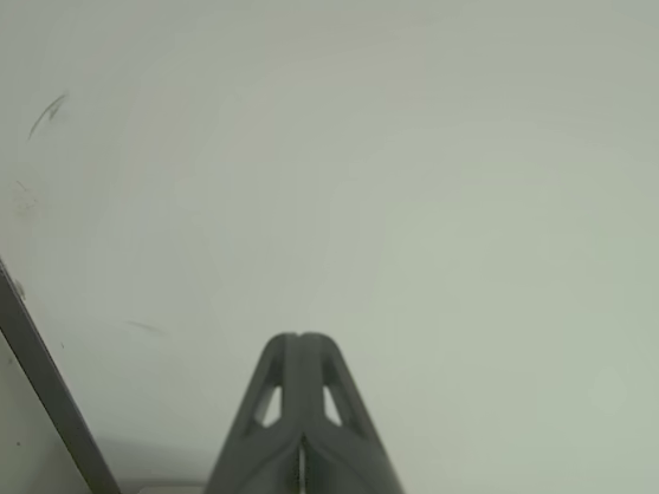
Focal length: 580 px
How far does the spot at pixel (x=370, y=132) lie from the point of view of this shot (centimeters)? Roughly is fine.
About 47 centimeters.

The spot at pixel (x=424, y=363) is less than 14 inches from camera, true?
No.

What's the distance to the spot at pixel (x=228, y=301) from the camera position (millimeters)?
About 552 millimeters.

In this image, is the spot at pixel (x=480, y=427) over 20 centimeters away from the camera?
Yes.

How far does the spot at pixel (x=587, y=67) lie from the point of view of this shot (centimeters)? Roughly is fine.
About 43 centimeters.

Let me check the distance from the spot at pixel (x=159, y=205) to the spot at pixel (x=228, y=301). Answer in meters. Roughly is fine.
About 0.11 meters.

